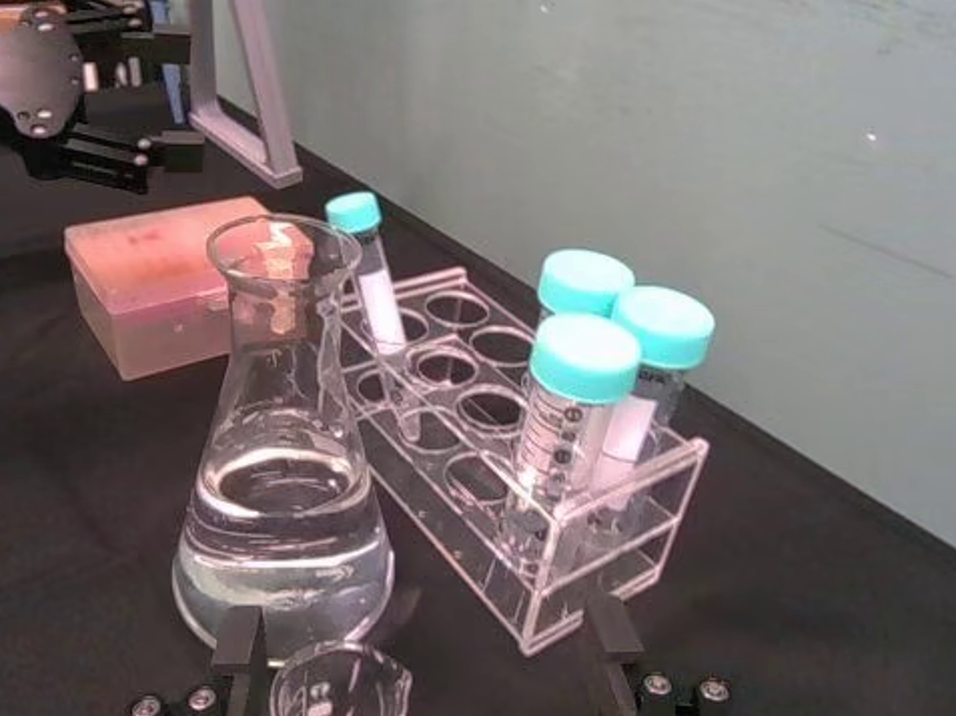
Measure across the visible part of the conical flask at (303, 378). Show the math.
Actual size ≈ 15.2 cm
Opposite edges: (273, 656), (321, 223)
Size in the image = √((321 − 273)² + (656 − 223)²) = 436 px
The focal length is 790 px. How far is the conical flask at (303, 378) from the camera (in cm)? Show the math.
Depth = focal length × actual size ÷ size in the image = 790 × 15.2 ÷ 436 = 27.5 cm
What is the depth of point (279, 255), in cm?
24.6
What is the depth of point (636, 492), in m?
0.29
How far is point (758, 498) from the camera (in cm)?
37.8
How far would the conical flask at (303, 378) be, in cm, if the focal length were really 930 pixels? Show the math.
Depth = focal length × actual size ÷ size in the image = 930 × 15.2 ÷ 436 = 32.4 cm
